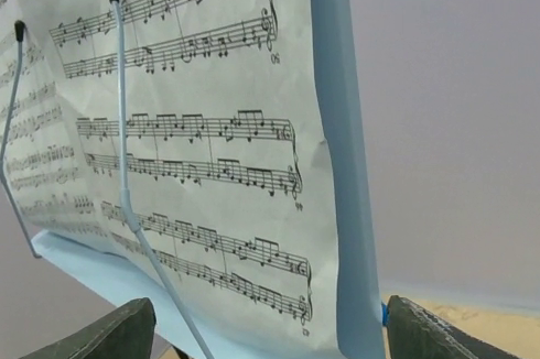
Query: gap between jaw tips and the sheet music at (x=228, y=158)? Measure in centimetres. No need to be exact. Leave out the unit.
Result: 8
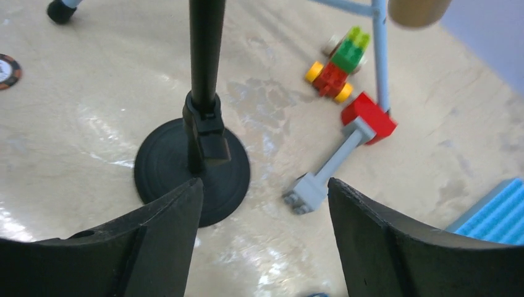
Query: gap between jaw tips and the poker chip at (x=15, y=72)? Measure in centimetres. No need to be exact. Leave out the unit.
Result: 28
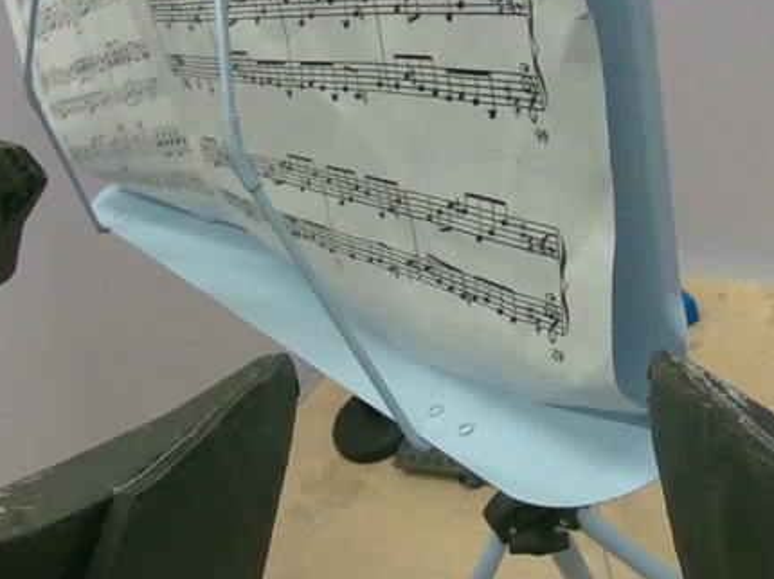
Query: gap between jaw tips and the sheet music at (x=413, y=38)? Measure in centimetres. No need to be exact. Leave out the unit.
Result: 9
